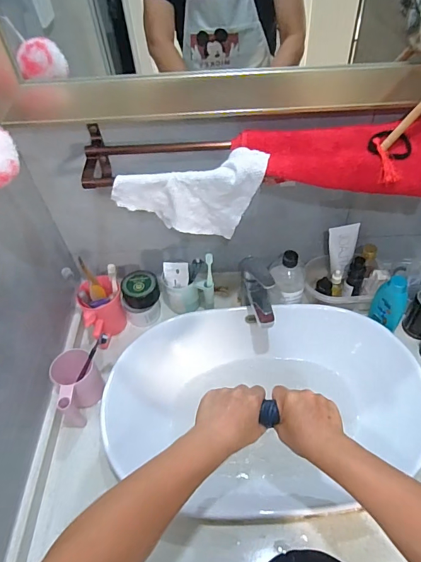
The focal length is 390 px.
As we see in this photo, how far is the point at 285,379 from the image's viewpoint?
83.3 cm

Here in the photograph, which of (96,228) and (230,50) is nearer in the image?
(96,228)

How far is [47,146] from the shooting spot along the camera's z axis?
0.692m

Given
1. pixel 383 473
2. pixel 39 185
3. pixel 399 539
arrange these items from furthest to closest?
pixel 39 185
pixel 383 473
pixel 399 539

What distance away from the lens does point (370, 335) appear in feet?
2.500

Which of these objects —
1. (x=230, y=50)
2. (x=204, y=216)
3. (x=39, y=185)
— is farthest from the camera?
(x=230, y=50)

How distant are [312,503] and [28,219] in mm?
663

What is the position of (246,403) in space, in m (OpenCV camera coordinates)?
(0.048, 0.161, 0.506)

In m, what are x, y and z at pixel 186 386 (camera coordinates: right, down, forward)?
(-0.048, 0.218, 0.803)

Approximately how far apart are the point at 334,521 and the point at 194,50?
1.196m

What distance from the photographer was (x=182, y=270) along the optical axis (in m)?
0.795

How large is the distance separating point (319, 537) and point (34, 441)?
494 millimetres

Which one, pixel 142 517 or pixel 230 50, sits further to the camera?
pixel 230 50

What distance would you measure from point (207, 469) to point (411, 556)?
0.697 ft

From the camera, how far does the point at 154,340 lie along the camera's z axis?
0.768 m

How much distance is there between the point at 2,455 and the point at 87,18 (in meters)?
1.132

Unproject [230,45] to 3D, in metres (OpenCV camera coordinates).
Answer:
(0.058, -0.665, 1.122)

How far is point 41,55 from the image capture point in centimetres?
67.7

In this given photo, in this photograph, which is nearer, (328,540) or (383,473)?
(383,473)

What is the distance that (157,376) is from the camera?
771 mm

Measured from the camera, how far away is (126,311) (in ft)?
2.910

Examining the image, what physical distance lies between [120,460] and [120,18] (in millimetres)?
1866

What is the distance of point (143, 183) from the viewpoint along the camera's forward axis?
0.602 metres
